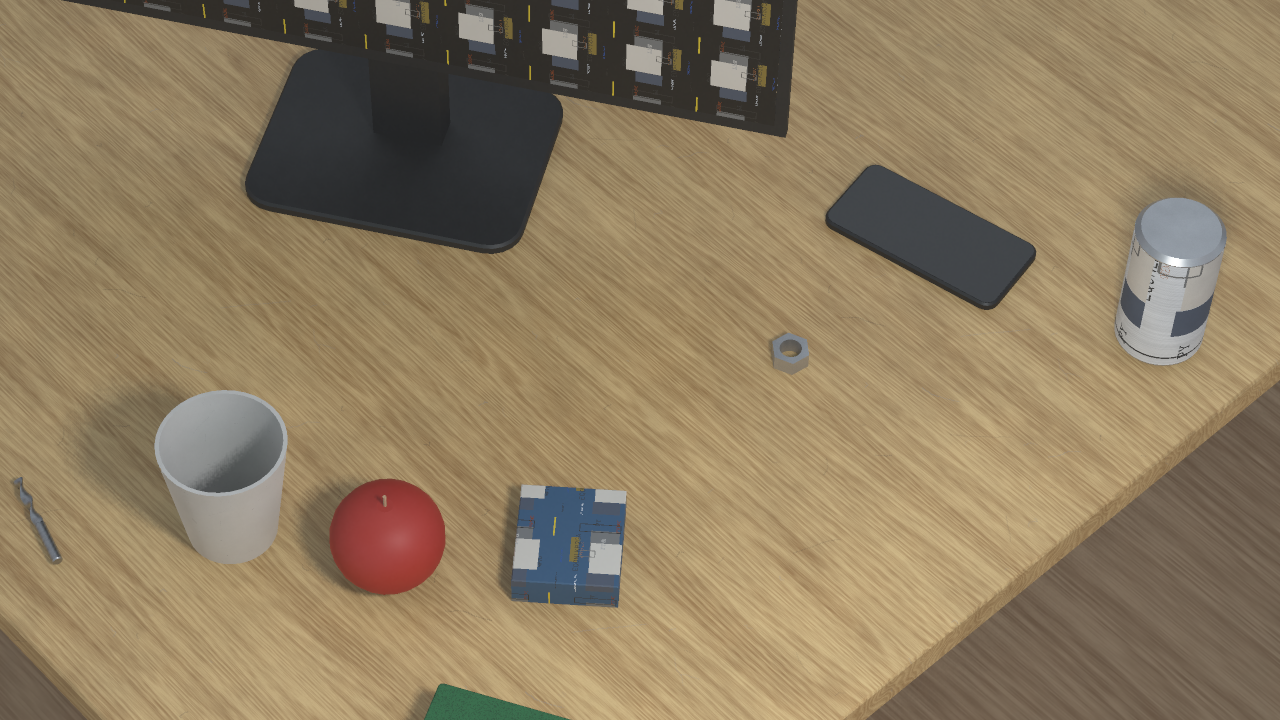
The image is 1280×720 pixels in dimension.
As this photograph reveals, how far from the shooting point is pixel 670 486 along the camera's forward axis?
235.2cm

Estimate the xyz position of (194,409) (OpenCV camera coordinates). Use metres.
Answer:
(-0.309, 0.034, 2.273)

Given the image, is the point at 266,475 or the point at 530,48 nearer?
the point at 266,475

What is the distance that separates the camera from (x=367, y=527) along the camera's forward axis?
2.239 meters

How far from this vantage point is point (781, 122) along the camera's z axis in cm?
241.0

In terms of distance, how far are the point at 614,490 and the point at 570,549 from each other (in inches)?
2.34

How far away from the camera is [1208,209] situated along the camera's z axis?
2361 millimetres

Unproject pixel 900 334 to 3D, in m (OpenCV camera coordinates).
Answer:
(0.194, -0.019, 2.442)

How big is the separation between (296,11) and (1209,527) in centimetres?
130.6

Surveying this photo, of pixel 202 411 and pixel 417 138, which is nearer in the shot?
pixel 202 411

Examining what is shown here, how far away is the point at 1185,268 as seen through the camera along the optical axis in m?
2.333

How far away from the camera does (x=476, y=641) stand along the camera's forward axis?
2.267 meters

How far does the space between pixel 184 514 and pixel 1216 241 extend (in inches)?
29.77

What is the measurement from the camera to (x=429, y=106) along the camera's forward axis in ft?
8.218

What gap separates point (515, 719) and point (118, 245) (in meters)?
0.540

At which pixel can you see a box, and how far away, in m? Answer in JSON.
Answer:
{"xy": [569, 546], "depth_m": 2.286}

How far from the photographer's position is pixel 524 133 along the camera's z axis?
2.547 m

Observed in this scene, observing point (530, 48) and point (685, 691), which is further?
point (530, 48)
